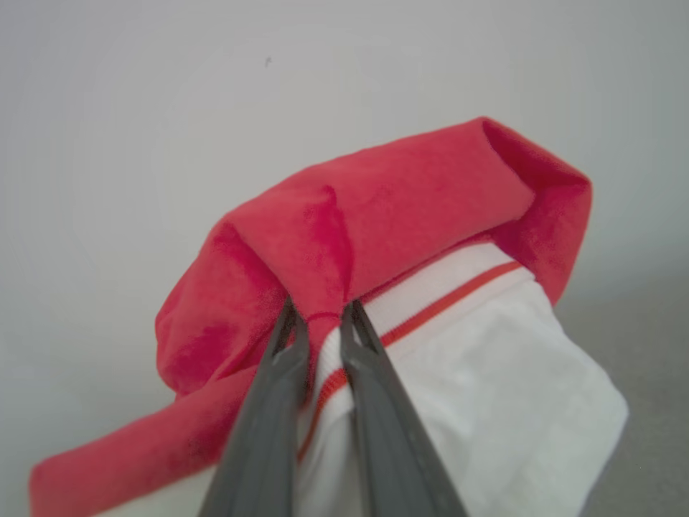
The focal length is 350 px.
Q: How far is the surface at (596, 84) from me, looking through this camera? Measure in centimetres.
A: Estimated at 36.6 cm.
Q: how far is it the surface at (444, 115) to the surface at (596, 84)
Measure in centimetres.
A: That's roughly 15.7 cm.
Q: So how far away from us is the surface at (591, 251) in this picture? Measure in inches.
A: Roughly 19.6 in from the viewpoint.
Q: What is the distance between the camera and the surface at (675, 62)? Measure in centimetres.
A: Around 35.5 cm.
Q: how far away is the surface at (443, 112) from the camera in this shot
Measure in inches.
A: Roughly 14.9 in from the viewpoint.
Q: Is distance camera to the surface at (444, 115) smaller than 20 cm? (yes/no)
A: no
